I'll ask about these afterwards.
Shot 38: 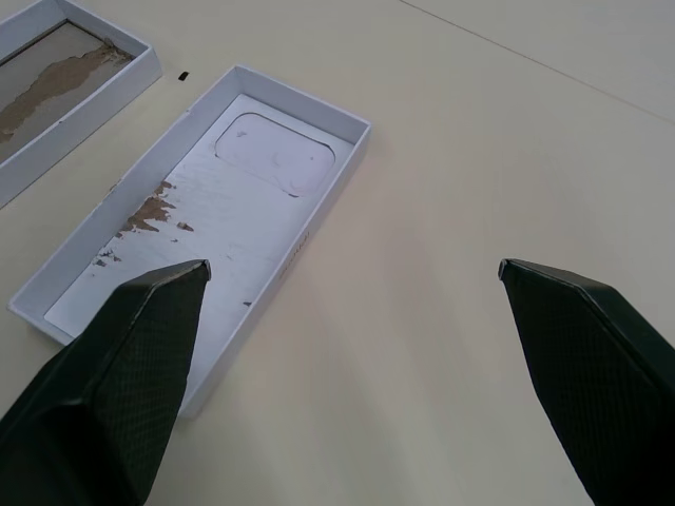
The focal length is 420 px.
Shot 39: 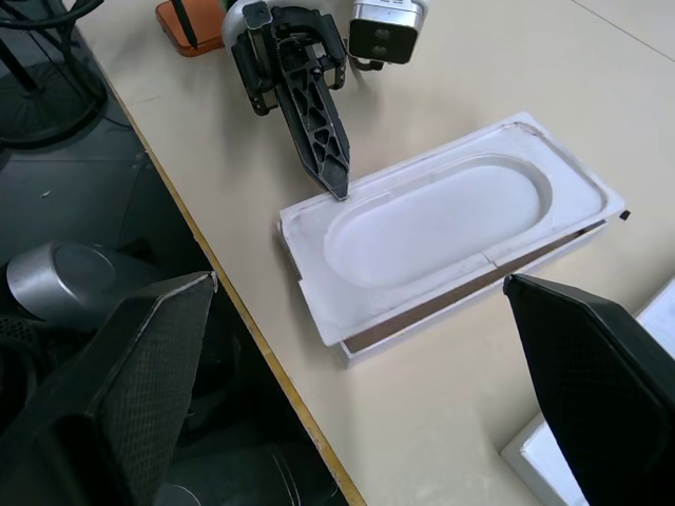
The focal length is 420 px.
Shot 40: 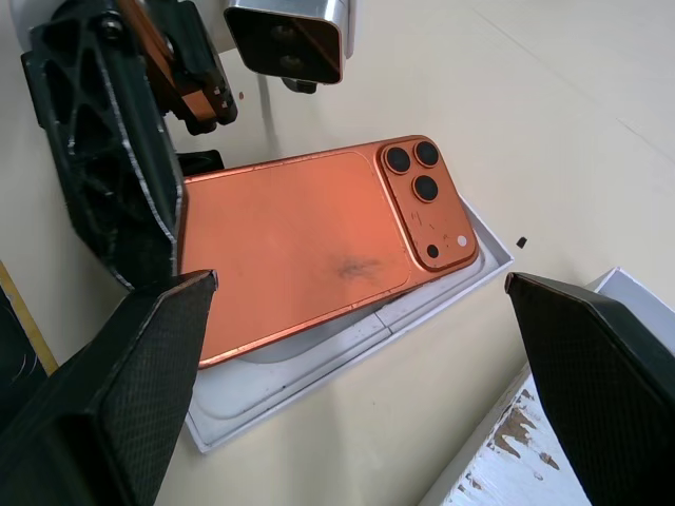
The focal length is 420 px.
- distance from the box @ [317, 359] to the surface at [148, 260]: 13.0 centimetres.
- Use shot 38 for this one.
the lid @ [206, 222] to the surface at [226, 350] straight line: 8.4 centimetres.
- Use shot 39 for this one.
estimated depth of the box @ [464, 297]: 24.5 centimetres.
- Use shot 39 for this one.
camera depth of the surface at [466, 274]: 24.7 centimetres.
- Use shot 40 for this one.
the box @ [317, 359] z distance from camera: 21.1 centimetres.
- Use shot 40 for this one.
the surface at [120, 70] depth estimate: 10.4 centimetres.
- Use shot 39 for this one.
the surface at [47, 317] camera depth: 37.9 centimetres.
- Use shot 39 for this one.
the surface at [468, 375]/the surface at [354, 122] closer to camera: The surface at [468, 375].
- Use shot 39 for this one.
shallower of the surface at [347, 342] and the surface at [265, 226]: The surface at [347, 342].
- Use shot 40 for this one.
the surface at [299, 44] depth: 13.7 centimetres.
